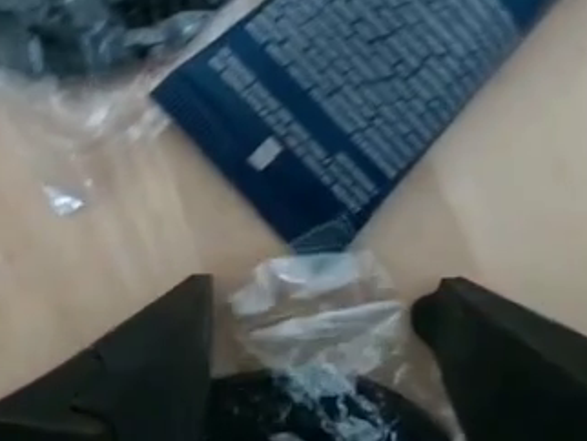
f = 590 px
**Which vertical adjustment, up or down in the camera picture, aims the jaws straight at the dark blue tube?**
up

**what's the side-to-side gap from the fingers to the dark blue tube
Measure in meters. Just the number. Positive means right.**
0.012

